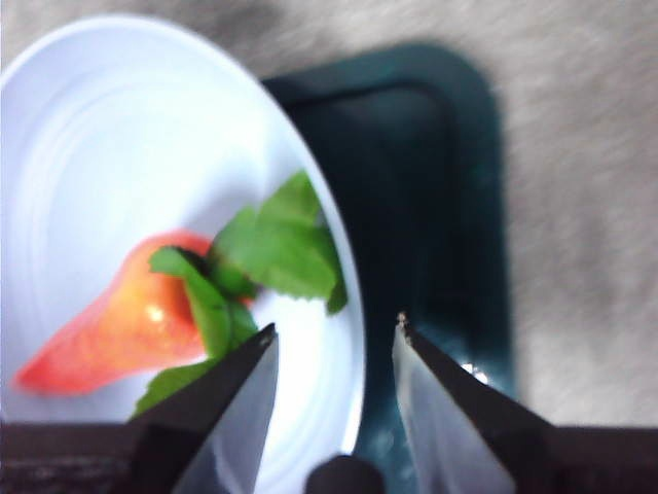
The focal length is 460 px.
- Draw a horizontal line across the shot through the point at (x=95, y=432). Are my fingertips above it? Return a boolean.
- True.
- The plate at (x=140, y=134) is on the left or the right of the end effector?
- Easy: left.
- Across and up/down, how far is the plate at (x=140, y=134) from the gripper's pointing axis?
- Aligning the claw with the plate at (x=140, y=134) in the gripper's own frame takes 7.8 centimetres left and 4.7 centimetres up.
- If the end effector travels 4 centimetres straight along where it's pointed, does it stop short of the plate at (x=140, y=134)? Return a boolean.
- true
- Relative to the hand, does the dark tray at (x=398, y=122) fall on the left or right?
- Easy: right.
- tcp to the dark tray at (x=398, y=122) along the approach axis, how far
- 4.5 centimetres in the pointing direction.
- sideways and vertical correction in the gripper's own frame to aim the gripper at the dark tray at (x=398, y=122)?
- It's 1.8 centimetres right and 5.6 centimetres up in the gripper's frame.
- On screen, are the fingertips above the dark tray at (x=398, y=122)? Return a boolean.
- False.
